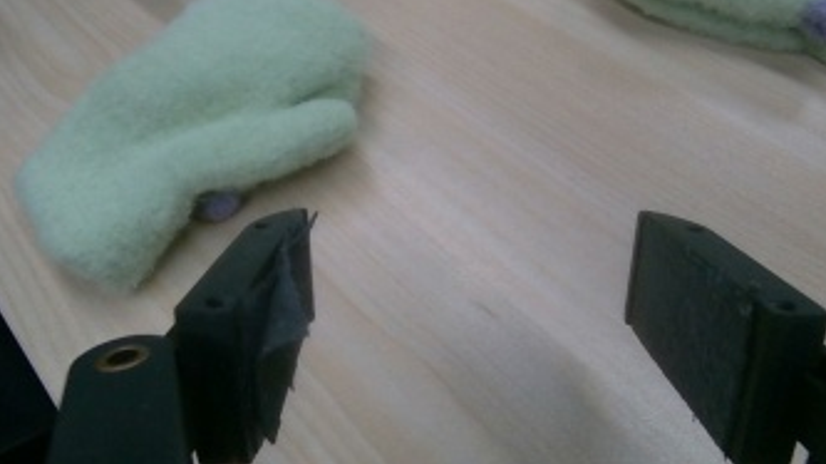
[INFO] the green plush toy seen at (219,110) long side: 10.9 centimeters
[INFO] depth to the green plush toy seen at (219,110): 15.5 centimeters
